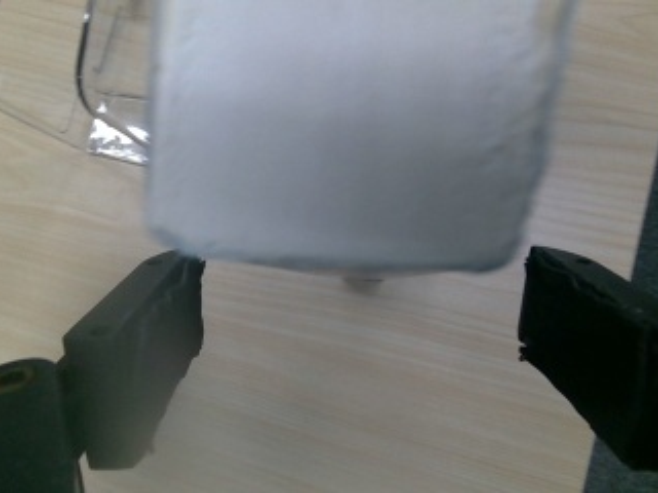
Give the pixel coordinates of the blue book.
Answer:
(346, 124)

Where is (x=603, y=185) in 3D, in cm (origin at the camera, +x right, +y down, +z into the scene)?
(16.4, -3.6, 26.7)

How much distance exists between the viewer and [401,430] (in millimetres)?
264

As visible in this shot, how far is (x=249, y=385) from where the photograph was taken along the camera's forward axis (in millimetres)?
275

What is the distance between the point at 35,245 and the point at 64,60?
13.1 centimetres

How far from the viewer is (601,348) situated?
7.5 centimetres

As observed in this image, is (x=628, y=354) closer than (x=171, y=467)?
Yes

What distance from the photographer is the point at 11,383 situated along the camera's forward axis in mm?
60

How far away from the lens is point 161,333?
77mm

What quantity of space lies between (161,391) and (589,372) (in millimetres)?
75

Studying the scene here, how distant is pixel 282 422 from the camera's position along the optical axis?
0.271 metres

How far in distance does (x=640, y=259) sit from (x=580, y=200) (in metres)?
0.764

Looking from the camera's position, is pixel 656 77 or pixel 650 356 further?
pixel 656 77

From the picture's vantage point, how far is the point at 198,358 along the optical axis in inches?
11.03

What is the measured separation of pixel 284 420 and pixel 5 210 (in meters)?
0.238

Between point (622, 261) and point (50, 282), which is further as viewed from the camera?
point (50, 282)

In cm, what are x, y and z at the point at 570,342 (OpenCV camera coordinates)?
(4.5, 1.8, 8.3)

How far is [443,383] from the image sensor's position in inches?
10.41
